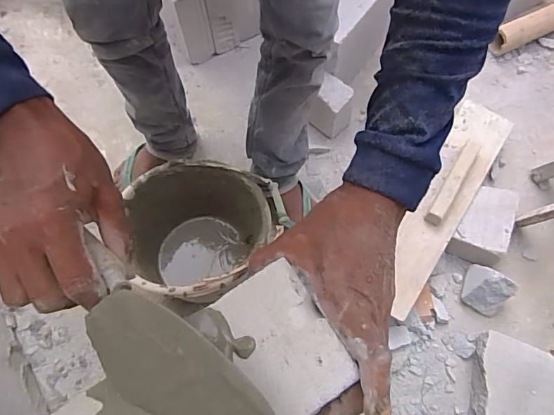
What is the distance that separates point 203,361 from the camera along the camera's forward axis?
245 mm

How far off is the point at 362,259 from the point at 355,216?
0.032m

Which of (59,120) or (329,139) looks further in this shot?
(329,139)

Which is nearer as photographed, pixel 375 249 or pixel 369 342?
pixel 369 342

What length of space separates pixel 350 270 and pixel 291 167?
0.618 metres

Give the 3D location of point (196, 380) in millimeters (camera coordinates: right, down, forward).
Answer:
(-46, 100, 252)

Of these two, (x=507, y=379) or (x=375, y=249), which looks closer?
(x=375, y=249)

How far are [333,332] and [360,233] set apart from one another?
0.235ft

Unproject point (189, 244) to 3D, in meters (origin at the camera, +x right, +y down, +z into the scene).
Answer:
(-0.184, 0.081, 0.945)

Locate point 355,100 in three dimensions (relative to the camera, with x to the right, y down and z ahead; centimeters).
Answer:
(19.9, -26.6, 109.7)

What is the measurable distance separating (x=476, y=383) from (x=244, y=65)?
0.952m

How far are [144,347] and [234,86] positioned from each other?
1019 mm

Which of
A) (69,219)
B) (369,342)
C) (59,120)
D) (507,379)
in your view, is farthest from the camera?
(507,379)

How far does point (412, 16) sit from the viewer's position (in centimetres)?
30.8

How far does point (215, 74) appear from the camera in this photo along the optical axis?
119.6cm

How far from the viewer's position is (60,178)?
0.313 meters

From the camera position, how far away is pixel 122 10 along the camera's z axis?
64.5 centimetres

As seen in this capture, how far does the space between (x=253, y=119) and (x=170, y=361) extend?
0.621 metres

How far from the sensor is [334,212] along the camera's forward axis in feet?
1.041

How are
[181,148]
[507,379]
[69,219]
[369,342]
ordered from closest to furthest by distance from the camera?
[369,342], [69,219], [507,379], [181,148]

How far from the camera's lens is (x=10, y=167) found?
318mm

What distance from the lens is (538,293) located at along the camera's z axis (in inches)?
35.02

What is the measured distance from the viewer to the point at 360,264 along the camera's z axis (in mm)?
299
